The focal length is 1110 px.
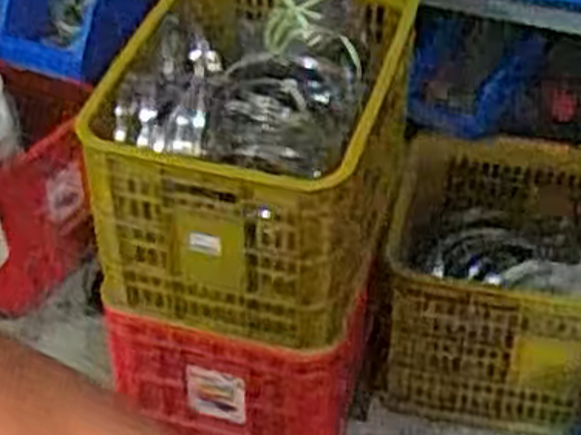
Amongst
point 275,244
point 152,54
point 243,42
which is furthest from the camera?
point 243,42

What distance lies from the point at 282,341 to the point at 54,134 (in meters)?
0.610

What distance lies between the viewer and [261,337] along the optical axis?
1.593m

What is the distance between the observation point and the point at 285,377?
1.636m

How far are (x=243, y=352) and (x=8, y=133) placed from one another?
0.651 metres

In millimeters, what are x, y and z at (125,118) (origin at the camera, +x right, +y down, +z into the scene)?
(-216, -131, 1453)

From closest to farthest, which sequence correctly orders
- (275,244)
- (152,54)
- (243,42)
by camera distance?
(275,244) → (152,54) → (243,42)

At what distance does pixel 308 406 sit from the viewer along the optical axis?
1.665m

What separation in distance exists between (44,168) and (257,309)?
62.6 centimetres

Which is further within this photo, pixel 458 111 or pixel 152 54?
pixel 458 111

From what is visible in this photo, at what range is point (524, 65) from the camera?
6.079 ft

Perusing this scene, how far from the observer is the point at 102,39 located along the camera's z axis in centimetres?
203.1

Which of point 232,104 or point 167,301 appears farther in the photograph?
point 167,301

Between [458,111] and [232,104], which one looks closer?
[232,104]

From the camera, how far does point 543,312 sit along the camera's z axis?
1.714 m

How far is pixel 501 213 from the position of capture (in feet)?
6.362

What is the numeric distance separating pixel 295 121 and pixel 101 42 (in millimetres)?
724

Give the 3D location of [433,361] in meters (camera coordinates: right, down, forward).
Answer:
(0.233, 0.235, 1.850)

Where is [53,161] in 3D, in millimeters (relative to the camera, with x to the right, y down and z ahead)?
(-424, -100, 1975)

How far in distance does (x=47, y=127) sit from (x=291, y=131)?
733 millimetres

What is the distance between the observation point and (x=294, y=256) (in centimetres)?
146.0

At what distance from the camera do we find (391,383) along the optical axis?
1.908m

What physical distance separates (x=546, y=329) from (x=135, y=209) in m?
0.676
